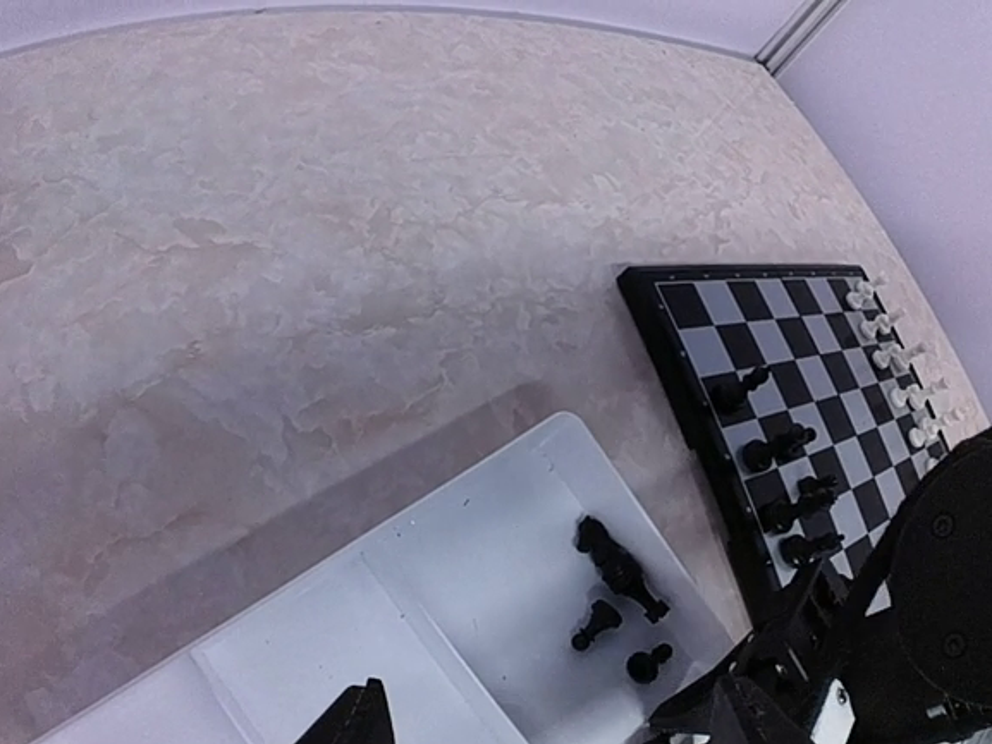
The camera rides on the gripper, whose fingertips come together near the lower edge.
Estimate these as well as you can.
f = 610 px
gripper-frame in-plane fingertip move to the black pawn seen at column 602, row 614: right: 27 millimeters, then down: 110 millimeters
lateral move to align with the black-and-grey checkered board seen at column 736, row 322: right: 125 millimeters
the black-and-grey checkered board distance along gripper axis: 298 millimeters
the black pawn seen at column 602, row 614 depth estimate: 263 millimeters
